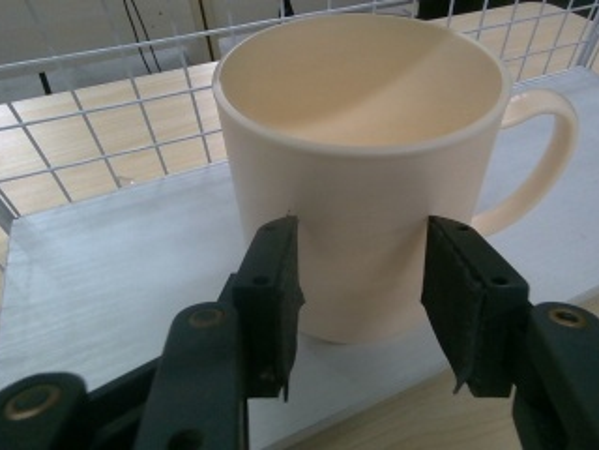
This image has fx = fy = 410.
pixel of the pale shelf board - (116, 282)
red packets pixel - Not in view.
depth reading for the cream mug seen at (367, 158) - 0.079 meters.
